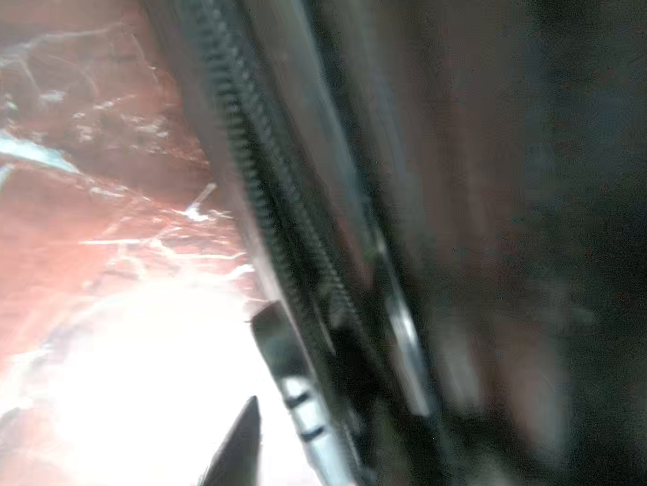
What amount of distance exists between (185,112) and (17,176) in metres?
0.076

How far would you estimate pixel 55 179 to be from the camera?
0.137 meters

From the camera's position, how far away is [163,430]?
17.6 centimetres

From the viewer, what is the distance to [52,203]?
0.452ft

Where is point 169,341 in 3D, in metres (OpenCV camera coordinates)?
(-0.084, 0.049, 0.170)

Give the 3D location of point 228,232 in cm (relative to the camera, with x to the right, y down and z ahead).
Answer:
(-5.4, -0.6, 17.5)

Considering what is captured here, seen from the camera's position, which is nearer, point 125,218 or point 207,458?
point 125,218

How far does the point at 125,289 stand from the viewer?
15.7 cm

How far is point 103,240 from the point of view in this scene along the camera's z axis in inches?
5.87

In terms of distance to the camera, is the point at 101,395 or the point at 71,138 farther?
the point at 101,395

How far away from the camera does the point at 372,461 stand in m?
0.090

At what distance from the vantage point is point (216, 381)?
0.186m

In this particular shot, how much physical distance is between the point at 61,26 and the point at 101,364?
14.8 cm

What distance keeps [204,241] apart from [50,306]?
0.073m

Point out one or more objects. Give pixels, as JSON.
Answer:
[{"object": "zipper track", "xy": [257, 142]}]

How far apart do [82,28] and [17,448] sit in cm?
18.4

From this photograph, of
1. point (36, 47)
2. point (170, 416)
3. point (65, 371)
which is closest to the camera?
point (36, 47)

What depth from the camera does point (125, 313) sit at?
158mm
